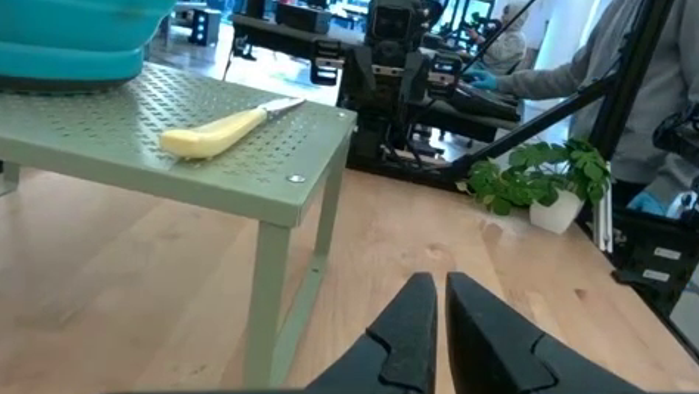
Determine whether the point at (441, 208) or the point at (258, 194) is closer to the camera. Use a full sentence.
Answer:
Of the point at (441, 208) and the point at (258, 194), the camera is closer to the point at (258, 194).
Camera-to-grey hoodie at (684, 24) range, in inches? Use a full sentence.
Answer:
The grey hoodie at (684, 24) sits 28.2 inches from the camera.
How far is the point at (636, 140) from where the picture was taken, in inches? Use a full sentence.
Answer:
The distance between the lens and the point at (636, 140) is 30.8 inches.
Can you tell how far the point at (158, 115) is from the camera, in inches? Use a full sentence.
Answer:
The point at (158, 115) has a depth from the camera of 11.3 inches.
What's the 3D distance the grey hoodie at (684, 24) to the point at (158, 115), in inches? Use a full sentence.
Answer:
The Euclidean distance from the grey hoodie at (684, 24) to the point at (158, 115) measures 31.8 inches.
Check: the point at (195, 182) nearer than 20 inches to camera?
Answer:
yes
